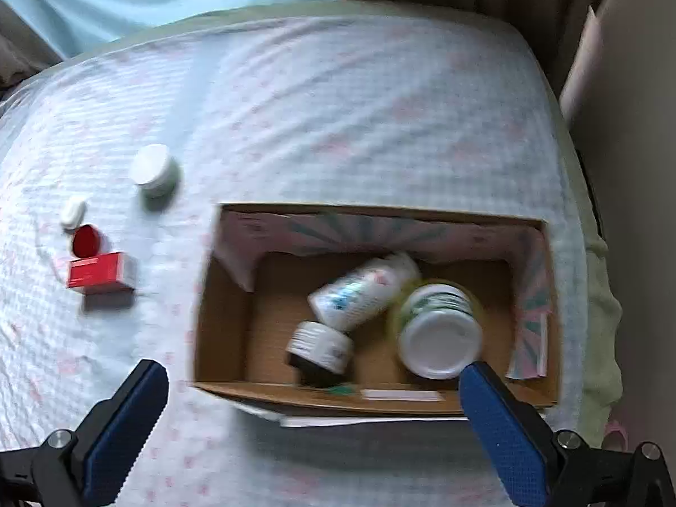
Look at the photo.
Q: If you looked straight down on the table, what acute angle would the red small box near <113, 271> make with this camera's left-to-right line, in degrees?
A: 6
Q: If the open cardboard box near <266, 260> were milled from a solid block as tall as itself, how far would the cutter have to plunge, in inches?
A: 3.6
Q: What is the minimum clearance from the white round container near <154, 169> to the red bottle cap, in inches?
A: 3.5
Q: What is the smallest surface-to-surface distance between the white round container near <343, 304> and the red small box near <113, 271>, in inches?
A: 9.5
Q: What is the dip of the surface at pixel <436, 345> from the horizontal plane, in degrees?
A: 33
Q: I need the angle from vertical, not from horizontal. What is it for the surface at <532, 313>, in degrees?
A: 0
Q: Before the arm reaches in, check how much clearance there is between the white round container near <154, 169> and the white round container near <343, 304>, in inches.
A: 10.5
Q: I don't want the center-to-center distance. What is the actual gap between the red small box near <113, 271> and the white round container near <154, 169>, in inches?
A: 3.9
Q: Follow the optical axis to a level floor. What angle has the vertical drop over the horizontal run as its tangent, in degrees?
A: 69
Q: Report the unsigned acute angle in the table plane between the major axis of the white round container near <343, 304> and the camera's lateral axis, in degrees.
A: 29
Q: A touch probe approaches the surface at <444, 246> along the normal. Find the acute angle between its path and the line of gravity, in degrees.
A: 84
